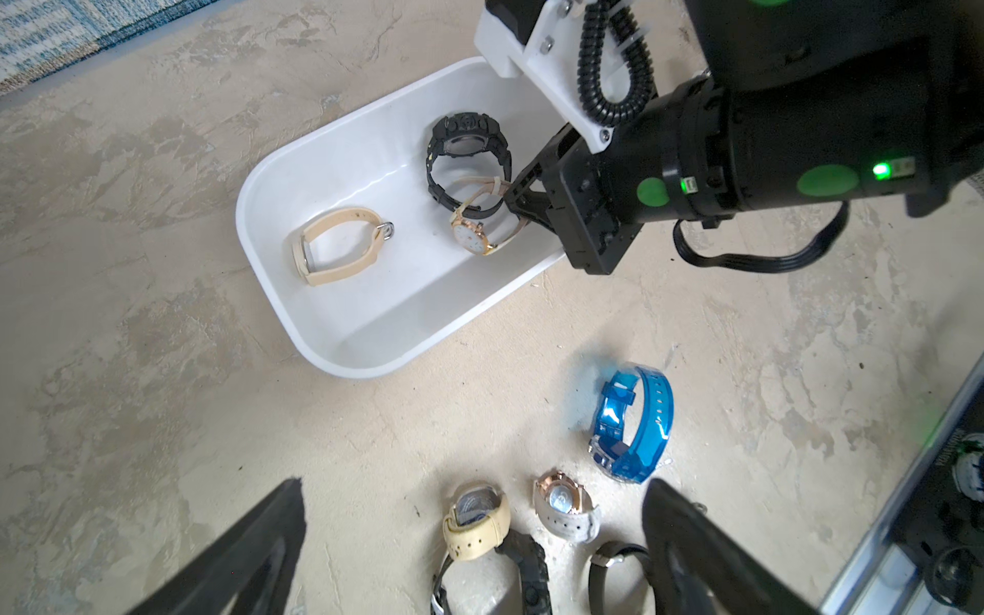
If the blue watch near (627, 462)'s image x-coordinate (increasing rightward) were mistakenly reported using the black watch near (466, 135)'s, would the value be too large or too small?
too small

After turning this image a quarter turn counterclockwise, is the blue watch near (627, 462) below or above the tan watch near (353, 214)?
above

